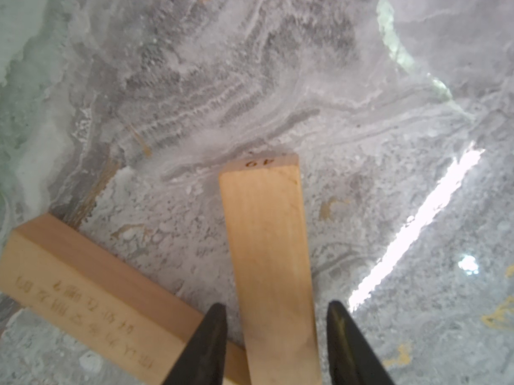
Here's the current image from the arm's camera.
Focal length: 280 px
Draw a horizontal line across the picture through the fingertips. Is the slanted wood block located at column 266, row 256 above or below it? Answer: The slanted wood block located at column 266, row 256 appears above the fingertips in the picture.
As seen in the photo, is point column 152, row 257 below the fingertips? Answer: No.
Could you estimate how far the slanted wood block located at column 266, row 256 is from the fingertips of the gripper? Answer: The Euclidean distance from the gripper fingertips to the slanted wood block located at column 266, row 256 is 22 millimeters.
